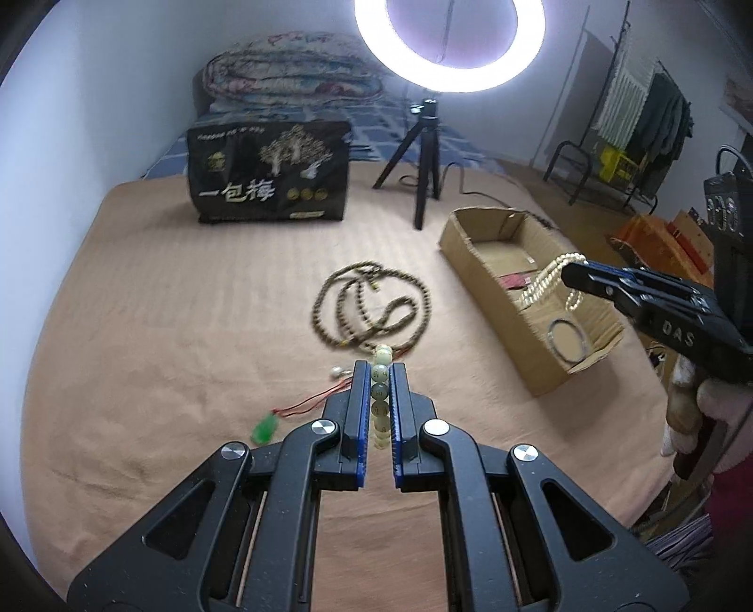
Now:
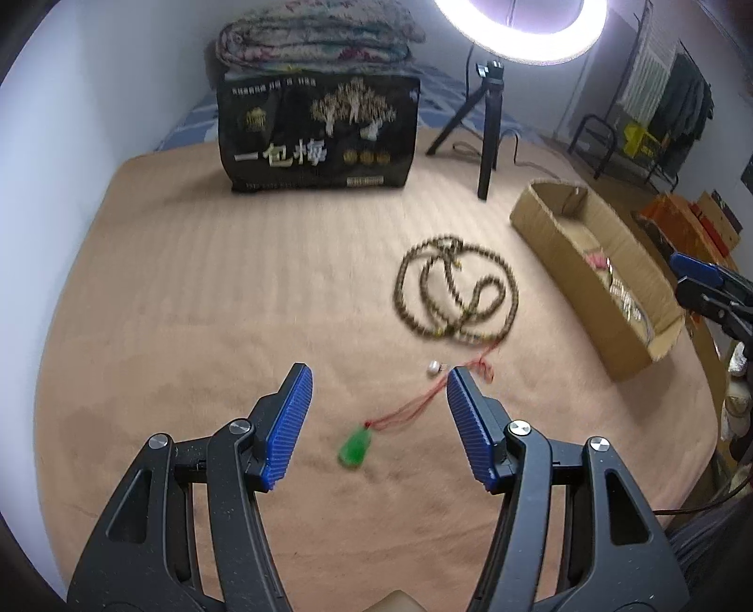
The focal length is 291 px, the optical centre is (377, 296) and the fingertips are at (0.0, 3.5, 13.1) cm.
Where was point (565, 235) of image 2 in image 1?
[479, 258]
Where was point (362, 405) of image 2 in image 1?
[274, 396]
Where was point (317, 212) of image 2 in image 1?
[263, 241]
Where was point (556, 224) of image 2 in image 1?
[470, 248]
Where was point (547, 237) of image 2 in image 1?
[465, 261]
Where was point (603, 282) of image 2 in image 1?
[514, 301]
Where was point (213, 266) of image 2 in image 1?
[177, 282]
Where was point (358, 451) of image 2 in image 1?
[266, 433]
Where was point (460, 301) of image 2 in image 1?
[367, 318]
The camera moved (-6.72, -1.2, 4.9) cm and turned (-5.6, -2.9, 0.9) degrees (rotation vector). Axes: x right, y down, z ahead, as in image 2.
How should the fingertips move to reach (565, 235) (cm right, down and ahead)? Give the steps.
In image 1: (479, 258)
Lens distortion: too large to triangulate
Depth by eye ≈ 25.2 cm
Right of the camera ≈ 19.6 cm
Down from the camera ≈ -6.4 cm
From the fingertips = (right, down, depth) - fingertips = (19.6, -6.4, 25.2) - (0.0, 3.5, 13.1) = (19.6, -9.9, 12.1) cm
Between the fingers? no
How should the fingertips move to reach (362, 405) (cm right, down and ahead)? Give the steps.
In image 1: (274, 396)
Lens distortion: too large to triangulate
Depth by eye ≈ 19.8 cm
Right of the camera ≈ -1.1 cm
Down from the camera ≈ 7.8 cm
From the fingertips = (right, down, depth) - fingertips = (-1.1, 7.8, 19.8) - (0.0, 3.5, 13.1) = (-1.1, 4.3, 6.7) cm
Between the fingers? no
